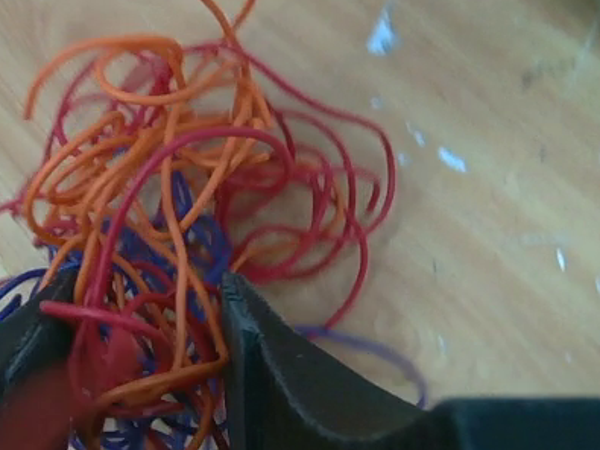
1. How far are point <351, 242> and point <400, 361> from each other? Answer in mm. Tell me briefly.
The segment joining point <351, 242> and point <400, 361> has a length of 35 mm.
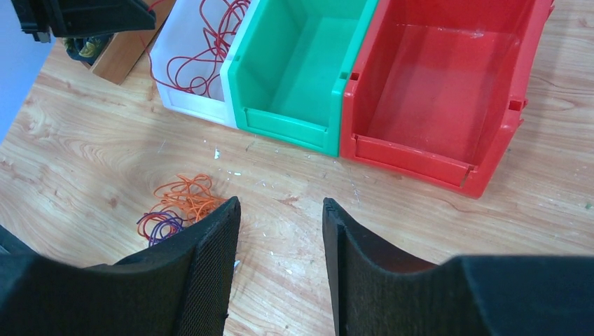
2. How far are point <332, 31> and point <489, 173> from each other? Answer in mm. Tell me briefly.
The segment joining point <332, 31> and point <489, 173> has a length of 237 mm.
